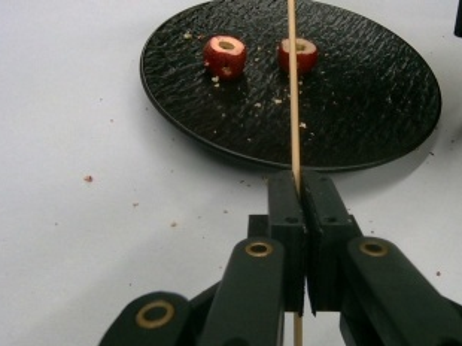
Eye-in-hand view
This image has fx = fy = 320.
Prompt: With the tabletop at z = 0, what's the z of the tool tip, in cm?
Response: 5.4

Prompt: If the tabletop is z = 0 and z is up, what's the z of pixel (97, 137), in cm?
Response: 0.0

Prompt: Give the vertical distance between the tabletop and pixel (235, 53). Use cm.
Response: 2.9

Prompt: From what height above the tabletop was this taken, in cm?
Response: 14.5

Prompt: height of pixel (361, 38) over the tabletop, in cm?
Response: 1.7

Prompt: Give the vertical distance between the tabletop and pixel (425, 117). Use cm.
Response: 2.0

